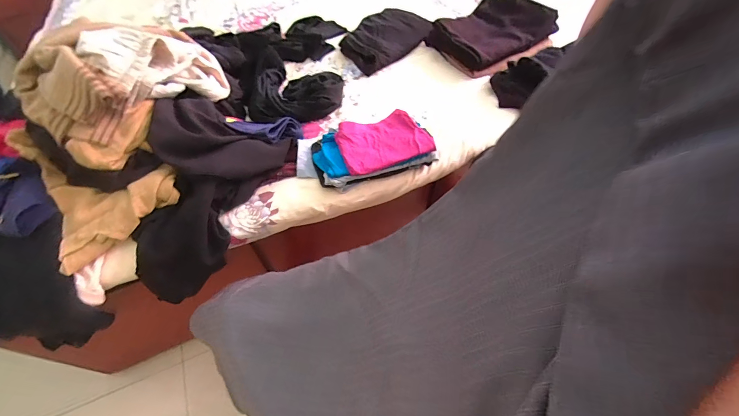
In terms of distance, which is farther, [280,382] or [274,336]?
[274,336]

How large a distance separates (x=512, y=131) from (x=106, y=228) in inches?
24.98

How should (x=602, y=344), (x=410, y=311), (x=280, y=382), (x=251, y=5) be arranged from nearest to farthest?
(x=602, y=344) < (x=410, y=311) < (x=280, y=382) < (x=251, y=5)

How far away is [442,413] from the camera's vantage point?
217mm

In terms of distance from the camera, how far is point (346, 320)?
1.311 ft

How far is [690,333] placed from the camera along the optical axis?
0.400 ft

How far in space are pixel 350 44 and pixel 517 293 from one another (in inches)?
38.01

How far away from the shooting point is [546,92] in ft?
0.84

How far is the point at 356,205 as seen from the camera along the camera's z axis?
66.2 cm

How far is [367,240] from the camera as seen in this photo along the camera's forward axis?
3.132ft

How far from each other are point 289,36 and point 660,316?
1.12 meters

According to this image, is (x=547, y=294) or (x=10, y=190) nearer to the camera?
(x=547, y=294)

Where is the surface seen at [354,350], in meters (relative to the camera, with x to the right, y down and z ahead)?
(-0.017, 0.163, 0.363)

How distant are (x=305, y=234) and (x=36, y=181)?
549 millimetres

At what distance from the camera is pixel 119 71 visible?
55.0 centimetres

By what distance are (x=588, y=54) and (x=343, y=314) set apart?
359mm

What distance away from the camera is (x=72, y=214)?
0.56m

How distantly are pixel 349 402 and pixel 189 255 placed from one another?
39.9cm

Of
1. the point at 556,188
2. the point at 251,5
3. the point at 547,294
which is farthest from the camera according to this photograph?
the point at 251,5

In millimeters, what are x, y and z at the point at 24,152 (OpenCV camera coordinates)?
(-593, -96, 545)

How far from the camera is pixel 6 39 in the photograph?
1664 mm

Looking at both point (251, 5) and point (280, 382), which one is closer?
point (280, 382)

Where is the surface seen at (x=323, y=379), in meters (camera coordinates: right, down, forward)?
(-0.055, 0.202, 0.374)
